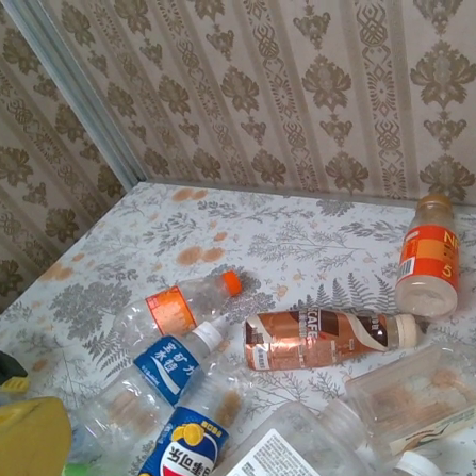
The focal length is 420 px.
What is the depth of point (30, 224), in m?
0.755
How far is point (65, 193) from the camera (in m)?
0.798
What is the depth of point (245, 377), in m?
0.421
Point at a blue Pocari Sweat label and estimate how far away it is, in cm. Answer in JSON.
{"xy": [166, 364], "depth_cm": 41.5}
